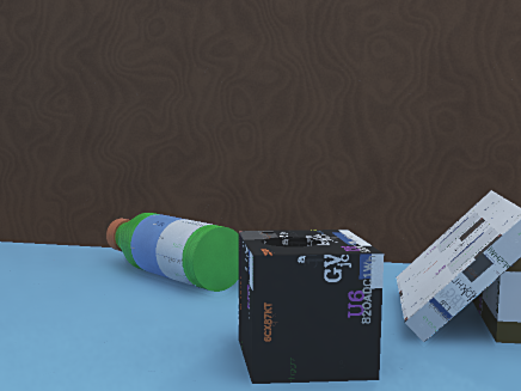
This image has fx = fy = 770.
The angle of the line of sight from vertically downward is 84°.
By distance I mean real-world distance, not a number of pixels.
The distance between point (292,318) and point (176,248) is 0.224 m.
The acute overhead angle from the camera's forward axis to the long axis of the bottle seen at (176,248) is 39°.
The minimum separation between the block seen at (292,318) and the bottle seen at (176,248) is 0.118 m.
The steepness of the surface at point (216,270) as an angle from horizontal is 90°.
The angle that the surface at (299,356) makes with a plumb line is 0°.
